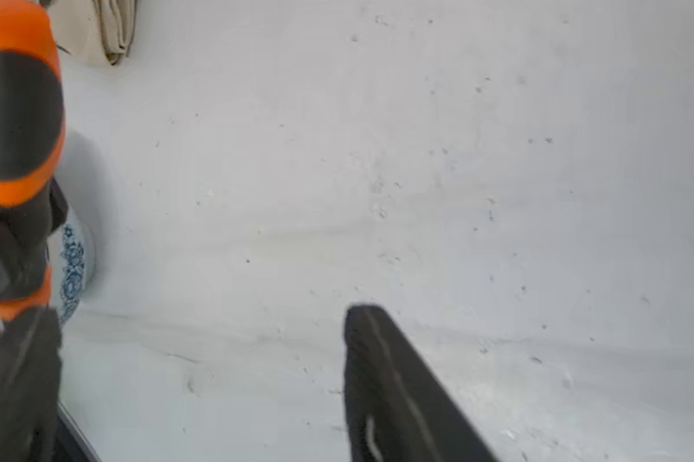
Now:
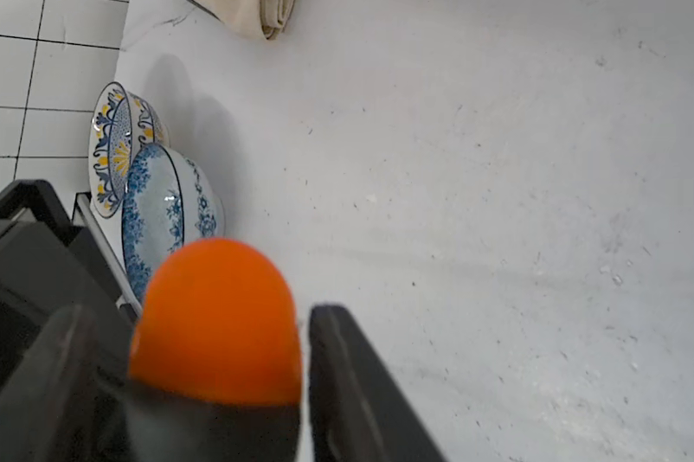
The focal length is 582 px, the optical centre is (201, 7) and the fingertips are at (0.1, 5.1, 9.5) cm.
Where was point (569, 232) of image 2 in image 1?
[348, 183]
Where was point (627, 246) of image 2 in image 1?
[386, 184]
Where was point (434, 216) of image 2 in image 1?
[256, 196]
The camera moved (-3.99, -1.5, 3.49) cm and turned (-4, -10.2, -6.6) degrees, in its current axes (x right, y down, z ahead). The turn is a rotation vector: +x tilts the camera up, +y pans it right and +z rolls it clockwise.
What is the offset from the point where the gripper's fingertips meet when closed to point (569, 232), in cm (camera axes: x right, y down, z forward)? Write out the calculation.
Match in image 1: (348, 183)
Lens distortion: small
Without the rotation = (348, 183) rotated by (4, 10.2, 6.6) degrees = (440, 171)
Disparity in x = 440 − 569 = -129 px
Pixels from centre = 440 − 201 = 239 px
Depth = (focal length × move right − pixels from centre × move ahead) / disparity = (582 × (-3.99) − 239 × 3.49) / (-129) = (-2322.18 − 834.11) / (-129) = -3156.29 / (-129) = 24.5 cm
Right of the camera ≈ 15.6 cm
Down from the camera ≈ 8.8 cm
From the fingertips = (right, down, depth) − fingertips = (15.6, 8.8, 24.5) − (0.1, 5.1, 9.5) = (15.5, 3.7, 15.0) cm
If I closed now, would that point be between the fingertips? no
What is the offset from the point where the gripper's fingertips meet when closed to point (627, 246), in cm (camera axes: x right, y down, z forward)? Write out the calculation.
Match in image 1: (386, 184)
Lens distortion: small
Without the rotation = (386, 184) rotated by (4, 10.2, 6.6) degrees = (482, 179)
Disparity in x = 482 − 627 = -145 px
Pixels from centre = 482 − 201 = 281 px
Depth = (focal length × move right − pixels from centre × move ahead) / disparity = (582 × (-3.99) − 281 × 3.49) / (-145) = (-2322.18 − 980.69) / (-145) = -3302.87 / (-145) = 22.8 cm
Right of the camera ≈ 16.8 cm
Down from the camera ≈ 8.8 cm
From the fingertips = (right, down, depth) − fingertips = (16.8, 8.8, 22.8) − (0.1, 5.1, 9.5) = (16.7, 3.7, 13.3) cm
If I closed now, would that point be between the fingertips? no
